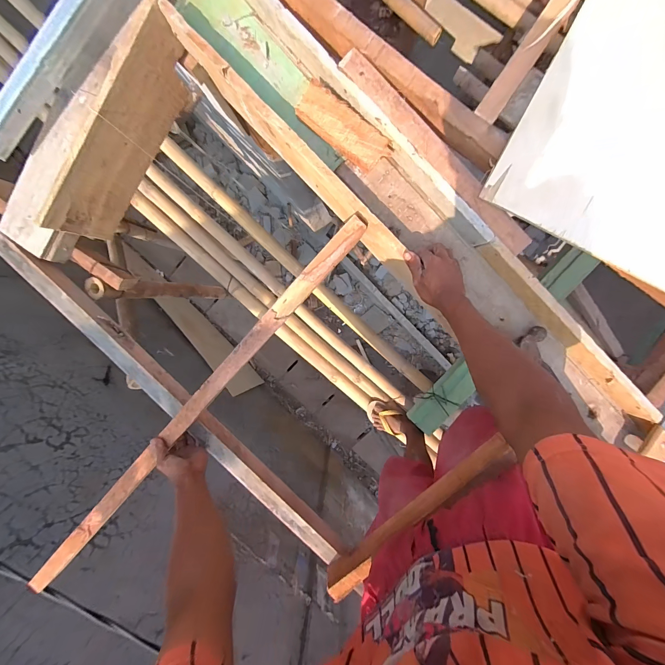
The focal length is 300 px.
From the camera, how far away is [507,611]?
33.2 cm

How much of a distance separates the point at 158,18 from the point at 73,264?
1.682 ft

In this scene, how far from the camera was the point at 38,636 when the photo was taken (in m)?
0.970

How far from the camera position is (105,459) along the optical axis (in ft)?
5.291

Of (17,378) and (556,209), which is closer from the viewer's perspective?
(556,209)

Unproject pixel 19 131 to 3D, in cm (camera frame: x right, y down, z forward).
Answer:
(-57.5, -36.9, 54.4)

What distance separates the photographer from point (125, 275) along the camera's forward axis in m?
0.715

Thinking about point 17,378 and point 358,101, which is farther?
point 17,378

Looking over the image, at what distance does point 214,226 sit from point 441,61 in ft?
3.597

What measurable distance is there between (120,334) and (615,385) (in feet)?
3.394

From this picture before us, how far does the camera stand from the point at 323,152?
0.577 m

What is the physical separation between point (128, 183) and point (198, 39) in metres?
0.325

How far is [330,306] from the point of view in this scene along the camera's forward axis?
118.5 centimetres

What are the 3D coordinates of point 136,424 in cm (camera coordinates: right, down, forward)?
(-122.7, 57.8, 185.4)

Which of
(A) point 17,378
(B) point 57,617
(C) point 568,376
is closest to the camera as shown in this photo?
(C) point 568,376

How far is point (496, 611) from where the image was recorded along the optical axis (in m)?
0.331

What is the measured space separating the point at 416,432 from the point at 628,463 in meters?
0.984

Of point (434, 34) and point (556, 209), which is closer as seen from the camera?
point (556, 209)

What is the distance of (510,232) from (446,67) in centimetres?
106.7

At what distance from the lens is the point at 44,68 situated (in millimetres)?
503

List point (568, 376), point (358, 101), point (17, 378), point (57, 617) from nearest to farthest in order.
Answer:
point (358, 101) < point (568, 376) < point (57, 617) < point (17, 378)

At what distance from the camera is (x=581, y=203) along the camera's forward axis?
516 mm

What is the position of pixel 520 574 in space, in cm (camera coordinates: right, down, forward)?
(23.4, 30.1, 36.9)
